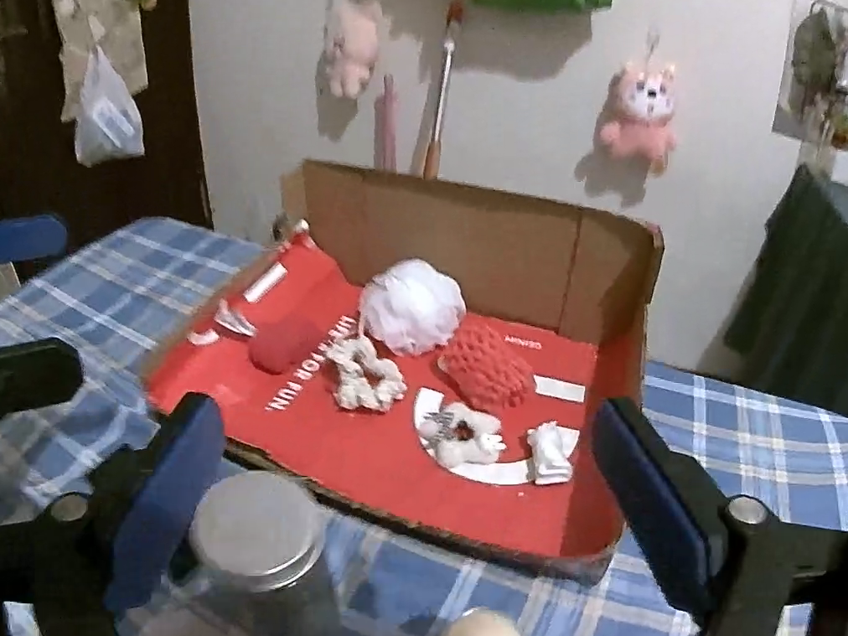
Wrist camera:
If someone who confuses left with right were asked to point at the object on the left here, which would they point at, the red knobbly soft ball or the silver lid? The red knobbly soft ball.
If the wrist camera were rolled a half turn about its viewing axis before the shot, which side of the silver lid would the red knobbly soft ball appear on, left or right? Left.
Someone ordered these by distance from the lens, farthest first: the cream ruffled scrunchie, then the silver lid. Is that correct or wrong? Correct.
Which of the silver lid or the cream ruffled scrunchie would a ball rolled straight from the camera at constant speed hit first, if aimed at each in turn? The silver lid.
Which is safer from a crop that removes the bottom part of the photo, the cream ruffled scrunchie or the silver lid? The cream ruffled scrunchie.
